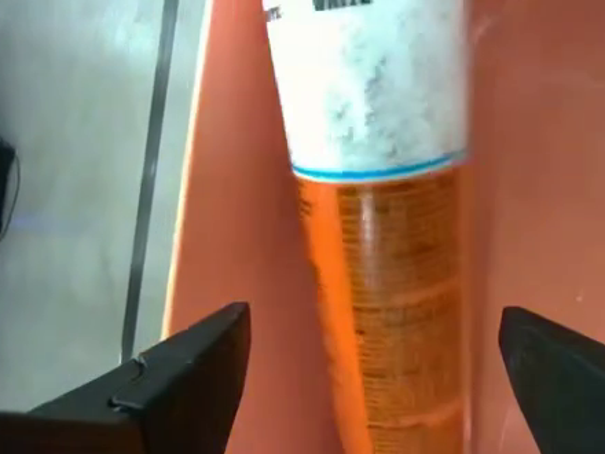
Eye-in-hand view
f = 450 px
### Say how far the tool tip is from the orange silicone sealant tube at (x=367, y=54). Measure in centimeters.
6.2 cm

